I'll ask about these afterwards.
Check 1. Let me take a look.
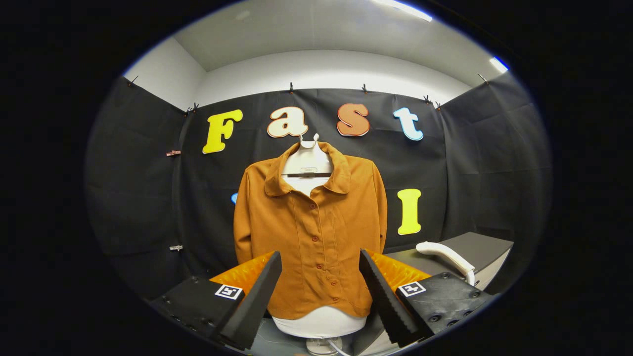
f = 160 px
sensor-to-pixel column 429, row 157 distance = 896 mm
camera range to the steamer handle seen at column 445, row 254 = 338 mm
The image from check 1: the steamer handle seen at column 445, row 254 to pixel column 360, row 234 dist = 303 mm
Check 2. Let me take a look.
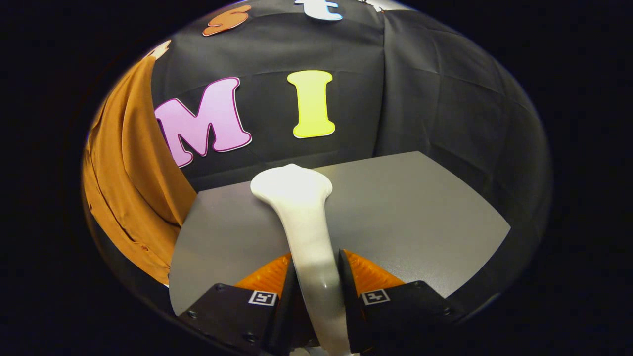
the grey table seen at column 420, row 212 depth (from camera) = 176 mm
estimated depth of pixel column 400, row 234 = 157 mm
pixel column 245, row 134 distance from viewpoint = 533 mm
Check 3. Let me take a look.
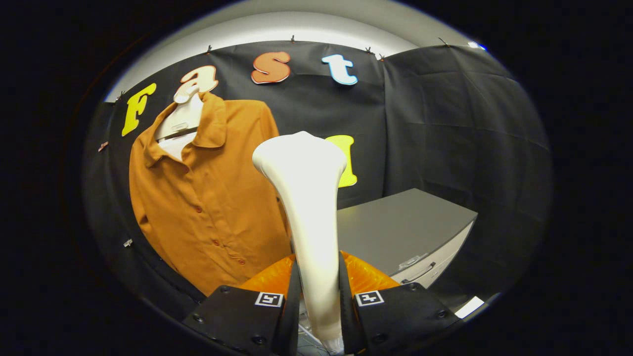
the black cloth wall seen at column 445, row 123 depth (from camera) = 616 mm
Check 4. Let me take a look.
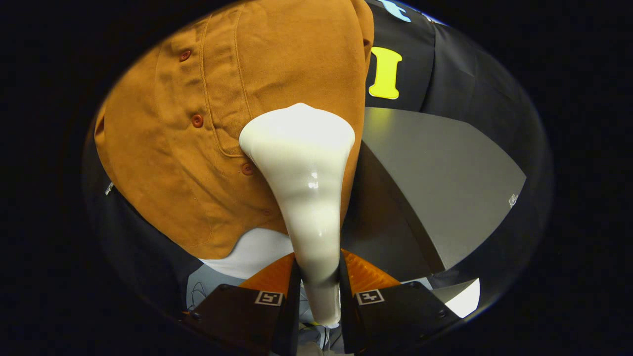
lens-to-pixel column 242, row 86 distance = 109 mm
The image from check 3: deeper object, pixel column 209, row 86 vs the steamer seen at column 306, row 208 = pixel column 209, row 86
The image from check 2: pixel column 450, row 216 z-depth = 157 mm
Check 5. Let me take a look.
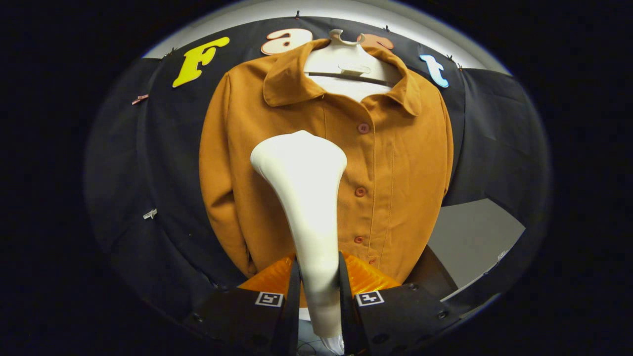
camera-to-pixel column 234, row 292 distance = 59 mm
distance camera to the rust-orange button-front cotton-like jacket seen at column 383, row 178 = 216 mm
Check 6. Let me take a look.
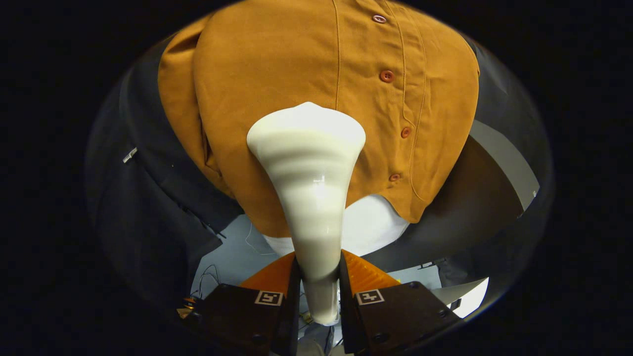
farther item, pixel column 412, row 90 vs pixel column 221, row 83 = pixel column 412, row 90
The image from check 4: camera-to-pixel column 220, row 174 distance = 156 mm
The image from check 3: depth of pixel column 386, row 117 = 911 mm
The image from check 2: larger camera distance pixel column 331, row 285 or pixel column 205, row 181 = pixel column 205, row 181
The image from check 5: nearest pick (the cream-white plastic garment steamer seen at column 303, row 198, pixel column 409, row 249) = the cream-white plastic garment steamer seen at column 303, row 198
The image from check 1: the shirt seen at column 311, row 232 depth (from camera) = 391 mm
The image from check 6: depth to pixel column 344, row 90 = 124 mm
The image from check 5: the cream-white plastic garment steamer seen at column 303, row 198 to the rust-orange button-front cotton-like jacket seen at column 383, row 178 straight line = 142 mm
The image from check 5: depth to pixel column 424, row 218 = 253 mm
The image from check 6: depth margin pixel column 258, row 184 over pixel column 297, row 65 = 69 mm
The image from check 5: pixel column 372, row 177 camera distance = 212 mm
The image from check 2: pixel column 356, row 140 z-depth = 733 mm
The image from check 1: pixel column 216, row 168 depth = 764 mm
